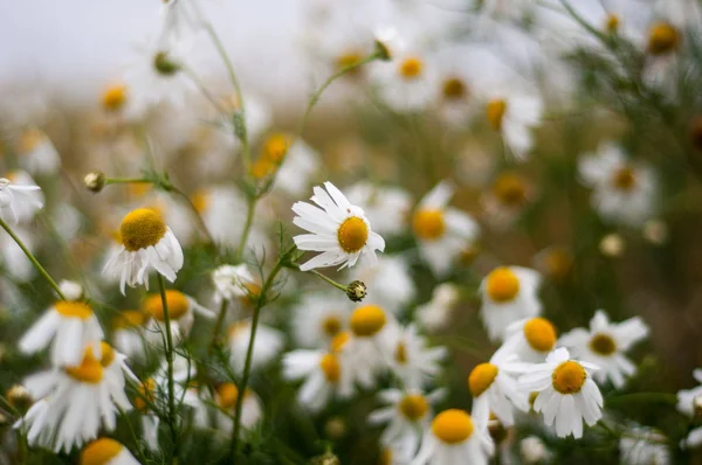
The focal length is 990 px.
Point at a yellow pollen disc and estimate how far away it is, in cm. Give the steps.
Position in the image: (142, 229)
Opposite edges: (122, 241), (160, 219)
Size in pixels = sqrt((160 - 122)^2 + (241 - 219)^2) = 44 px
True size: about 1.2 cm
Depth = focal length * true size / size in pixels = 990 * 1.2 / 44 = 27.0 cm
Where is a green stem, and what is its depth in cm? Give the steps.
Position in the image: (170, 367)
Opposite edges: (160, 276), (177, 458)
Size in pixels = sqrt((177 - 160)^2 + (458 - 276)^2) = 183 px
True size: about 4.8 cm
Depth = focal length * true size / size in pixels = 990 * 4.8 / 183 = 26.0 cm
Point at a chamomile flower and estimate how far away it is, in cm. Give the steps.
Position in the image: (441, 229)
Opposite edges: (438, 185), (445, 273)
Size in pixels = sqrt((445 - 438)^2 + (273 - 185)^2) = 88 px
True size: about 3.5 cm
Depth = focal length * true size / size in pixels = 990 * 3.5 / 88 = 39.4 cm
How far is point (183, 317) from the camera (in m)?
0.294
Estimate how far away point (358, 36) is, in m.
0.464
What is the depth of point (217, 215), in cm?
40.9
